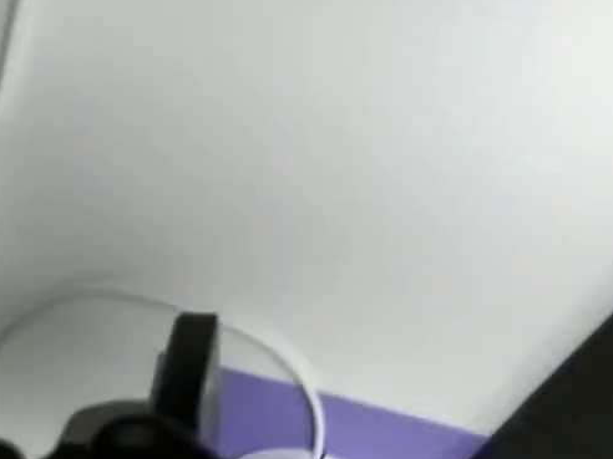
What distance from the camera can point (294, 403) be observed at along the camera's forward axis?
2.018 feet

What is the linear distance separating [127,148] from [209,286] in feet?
0.339

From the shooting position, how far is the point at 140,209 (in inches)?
21.53

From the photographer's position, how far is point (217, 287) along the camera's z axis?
1.878 ft

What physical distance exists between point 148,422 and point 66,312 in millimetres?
498

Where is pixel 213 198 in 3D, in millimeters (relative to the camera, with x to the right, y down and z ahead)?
(-55, -18, 538)

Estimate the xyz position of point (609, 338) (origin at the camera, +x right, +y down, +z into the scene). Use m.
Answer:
(0.186, 0.068, 0.562)

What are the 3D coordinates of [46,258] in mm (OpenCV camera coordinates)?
(-163, 18, 572)

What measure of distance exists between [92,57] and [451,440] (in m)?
0.344

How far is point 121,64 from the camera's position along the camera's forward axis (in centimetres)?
49.9

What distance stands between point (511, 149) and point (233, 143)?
0.155 m

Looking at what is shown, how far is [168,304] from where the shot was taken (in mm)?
583

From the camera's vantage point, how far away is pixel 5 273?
0.582 meters

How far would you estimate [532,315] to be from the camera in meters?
0.560

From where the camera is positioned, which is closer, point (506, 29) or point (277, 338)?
point (506, 29)

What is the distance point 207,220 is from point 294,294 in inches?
2.86

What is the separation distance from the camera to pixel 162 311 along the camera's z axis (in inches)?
23.06

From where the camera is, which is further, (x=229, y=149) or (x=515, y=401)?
(x=515, y=401)

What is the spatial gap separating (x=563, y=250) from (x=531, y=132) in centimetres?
8.0

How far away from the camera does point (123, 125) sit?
1.703 ft

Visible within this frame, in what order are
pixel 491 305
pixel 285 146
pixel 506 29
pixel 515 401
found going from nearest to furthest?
1. pixel 506 29
2. pixel 285 146
3. pixel 491 305
4. pixel 515 401

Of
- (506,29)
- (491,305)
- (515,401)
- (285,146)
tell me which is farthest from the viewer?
(515,401)

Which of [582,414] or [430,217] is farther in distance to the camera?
[582,414]
